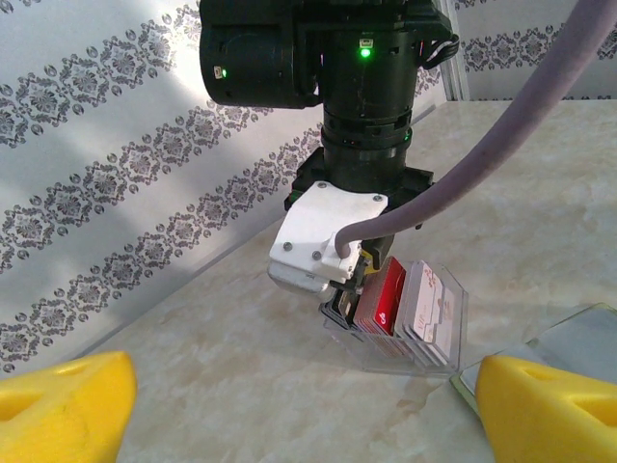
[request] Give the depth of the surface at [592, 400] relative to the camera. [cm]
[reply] 7.0 cm
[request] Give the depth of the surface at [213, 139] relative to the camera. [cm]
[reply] 64.4 cm
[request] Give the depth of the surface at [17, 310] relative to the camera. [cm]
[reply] 55.3 cm
